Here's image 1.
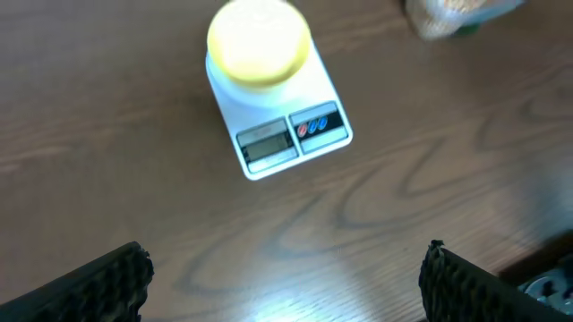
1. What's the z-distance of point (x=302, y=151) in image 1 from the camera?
37.8 centimeters
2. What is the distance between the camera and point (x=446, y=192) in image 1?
39.7 centimeters
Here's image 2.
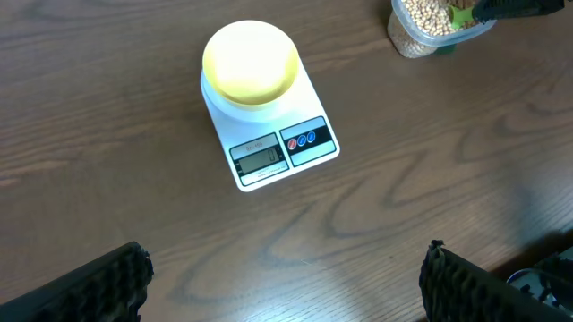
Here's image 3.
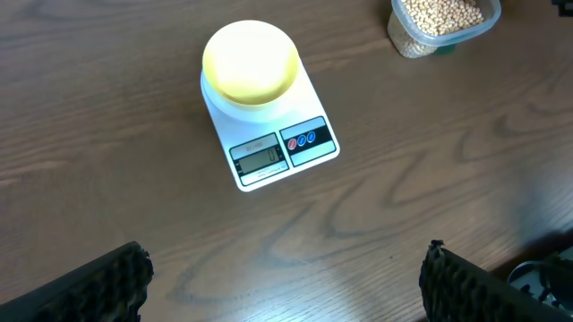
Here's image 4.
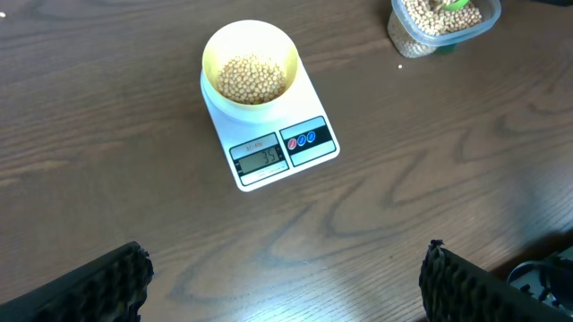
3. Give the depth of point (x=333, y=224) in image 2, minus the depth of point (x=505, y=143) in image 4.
-6.1 centimeters
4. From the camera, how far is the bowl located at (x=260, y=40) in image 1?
37.2 centimeters
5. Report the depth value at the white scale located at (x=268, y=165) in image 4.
39.2 centimeters
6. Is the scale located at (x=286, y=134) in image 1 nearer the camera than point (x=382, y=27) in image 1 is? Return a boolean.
True
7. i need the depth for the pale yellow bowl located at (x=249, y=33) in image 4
37.7 centimeters
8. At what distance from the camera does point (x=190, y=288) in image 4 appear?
35.9 centimeters
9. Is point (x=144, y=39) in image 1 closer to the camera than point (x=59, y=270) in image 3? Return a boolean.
False
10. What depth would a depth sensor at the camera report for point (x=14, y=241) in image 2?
35.2 centimeters
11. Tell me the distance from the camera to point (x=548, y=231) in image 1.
39.6 centimeters
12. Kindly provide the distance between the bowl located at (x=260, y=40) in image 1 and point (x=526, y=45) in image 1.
42.8 centimeters
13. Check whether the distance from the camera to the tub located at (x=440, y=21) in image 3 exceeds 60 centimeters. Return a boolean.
False
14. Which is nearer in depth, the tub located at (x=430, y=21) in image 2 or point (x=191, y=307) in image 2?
Point (x=191, y=307) in image 2
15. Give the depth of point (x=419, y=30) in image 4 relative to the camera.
40.7 centimeters
